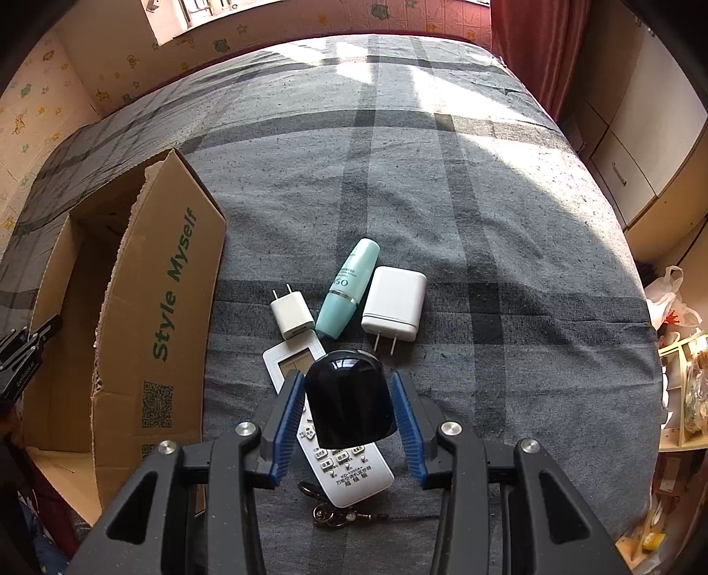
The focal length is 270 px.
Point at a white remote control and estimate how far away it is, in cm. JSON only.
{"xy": [354, 469], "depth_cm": 15.9}
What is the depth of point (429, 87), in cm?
35.8
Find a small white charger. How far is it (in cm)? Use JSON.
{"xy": [292, 316], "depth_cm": 20.5}
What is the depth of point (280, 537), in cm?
15.4
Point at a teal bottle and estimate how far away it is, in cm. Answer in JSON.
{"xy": [348, 292], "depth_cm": 21.1}
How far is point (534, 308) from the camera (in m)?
0.199
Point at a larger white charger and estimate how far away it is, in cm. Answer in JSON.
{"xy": [392, 305], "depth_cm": 19.9}
